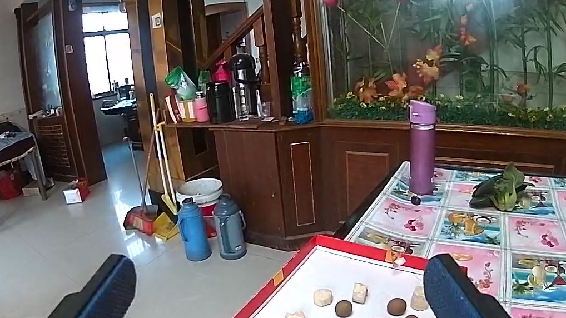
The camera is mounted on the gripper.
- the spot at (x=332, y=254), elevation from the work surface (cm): 0
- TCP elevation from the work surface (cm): 26
